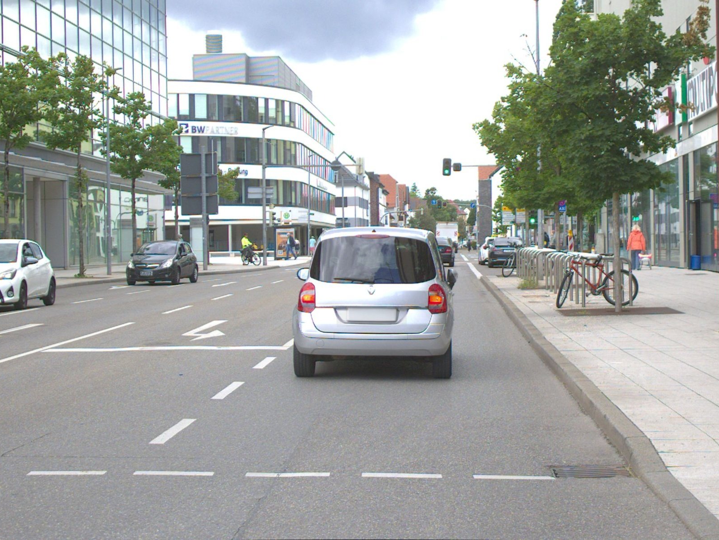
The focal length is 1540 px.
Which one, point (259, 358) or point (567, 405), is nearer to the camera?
point (567, 405)

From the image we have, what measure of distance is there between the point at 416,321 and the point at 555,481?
18.7ft

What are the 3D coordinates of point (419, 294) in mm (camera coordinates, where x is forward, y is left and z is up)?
(15140, -593, -239)

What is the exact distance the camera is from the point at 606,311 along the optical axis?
25545 mm

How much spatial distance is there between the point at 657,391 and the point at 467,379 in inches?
105

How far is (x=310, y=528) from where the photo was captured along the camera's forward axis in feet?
26.1

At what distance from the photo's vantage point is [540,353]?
61.7ft

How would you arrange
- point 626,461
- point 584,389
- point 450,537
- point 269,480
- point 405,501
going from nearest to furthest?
point 450,537 < point 405,501 < point 269,480 < point 626,461 < point 584,389

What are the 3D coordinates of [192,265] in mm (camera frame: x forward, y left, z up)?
(50358, 5478, 161)

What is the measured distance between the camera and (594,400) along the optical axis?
44.4 ft

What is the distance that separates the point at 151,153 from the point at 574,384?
5231 cm

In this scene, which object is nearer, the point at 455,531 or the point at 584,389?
the point at 455,531

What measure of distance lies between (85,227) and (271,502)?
62.5 m

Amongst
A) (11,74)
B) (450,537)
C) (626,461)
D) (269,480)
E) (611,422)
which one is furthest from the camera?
(11,74)

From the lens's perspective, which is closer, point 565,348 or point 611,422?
point 611,422

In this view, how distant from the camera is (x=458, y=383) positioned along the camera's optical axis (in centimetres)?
1515

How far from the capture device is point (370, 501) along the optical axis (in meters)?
8.64

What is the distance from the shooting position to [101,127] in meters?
56.4

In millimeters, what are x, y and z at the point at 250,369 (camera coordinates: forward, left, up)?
(16342, 1162, -1043)

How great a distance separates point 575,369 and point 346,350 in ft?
7.73

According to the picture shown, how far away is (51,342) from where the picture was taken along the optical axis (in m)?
20.8

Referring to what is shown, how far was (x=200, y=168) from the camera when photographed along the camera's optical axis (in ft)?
232

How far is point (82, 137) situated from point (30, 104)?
10088 millimetres
